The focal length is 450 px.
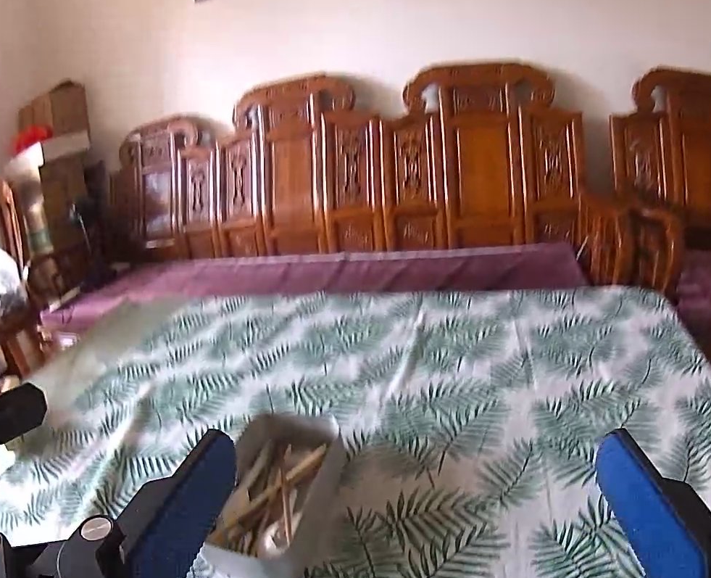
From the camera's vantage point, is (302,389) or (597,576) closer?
(597,576)

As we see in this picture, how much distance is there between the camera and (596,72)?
1.250 meters

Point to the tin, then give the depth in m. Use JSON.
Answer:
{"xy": [318, 537], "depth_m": 0.411}

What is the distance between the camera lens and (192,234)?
185.7cm

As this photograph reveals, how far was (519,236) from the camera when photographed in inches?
56.36

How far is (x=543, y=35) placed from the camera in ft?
4.144

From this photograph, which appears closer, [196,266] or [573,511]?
[573,511]

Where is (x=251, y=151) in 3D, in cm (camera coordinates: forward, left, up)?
(170.0, 42.3, 54.8)

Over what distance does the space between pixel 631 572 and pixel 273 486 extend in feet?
1.305

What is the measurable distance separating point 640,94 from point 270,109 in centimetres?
136.0

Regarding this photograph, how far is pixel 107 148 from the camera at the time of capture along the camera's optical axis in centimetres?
197.9

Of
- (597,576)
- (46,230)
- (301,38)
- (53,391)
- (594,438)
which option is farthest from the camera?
(46,230)

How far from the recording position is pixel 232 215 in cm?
177.5

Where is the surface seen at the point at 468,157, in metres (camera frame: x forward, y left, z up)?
(1.439, -0.374, 0.452)

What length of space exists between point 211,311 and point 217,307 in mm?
26

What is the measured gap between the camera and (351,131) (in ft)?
5.106

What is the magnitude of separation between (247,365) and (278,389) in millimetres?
111

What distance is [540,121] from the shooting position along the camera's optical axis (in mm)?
1332
